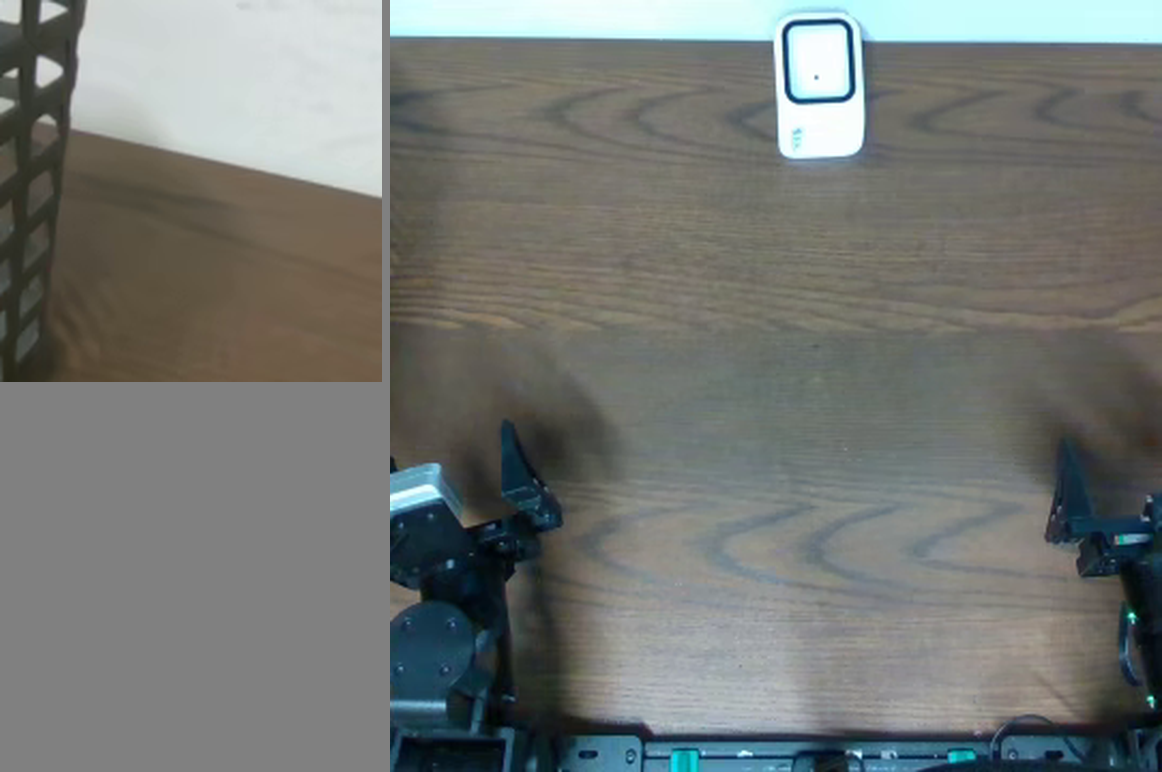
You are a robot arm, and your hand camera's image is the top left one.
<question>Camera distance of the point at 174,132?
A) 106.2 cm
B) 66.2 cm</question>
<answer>B</answer>
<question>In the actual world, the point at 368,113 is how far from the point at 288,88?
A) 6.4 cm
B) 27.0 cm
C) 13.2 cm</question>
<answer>A</answer>
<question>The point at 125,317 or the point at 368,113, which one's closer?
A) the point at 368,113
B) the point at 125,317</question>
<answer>B</answer>
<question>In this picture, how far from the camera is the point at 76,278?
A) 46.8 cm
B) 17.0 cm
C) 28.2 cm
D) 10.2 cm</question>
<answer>A</answer>
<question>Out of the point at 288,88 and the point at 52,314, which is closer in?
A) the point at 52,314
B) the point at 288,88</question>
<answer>A</answer>
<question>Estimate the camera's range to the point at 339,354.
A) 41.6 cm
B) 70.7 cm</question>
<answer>A</answer>
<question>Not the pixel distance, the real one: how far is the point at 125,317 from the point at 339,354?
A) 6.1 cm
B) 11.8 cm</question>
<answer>B</answer>
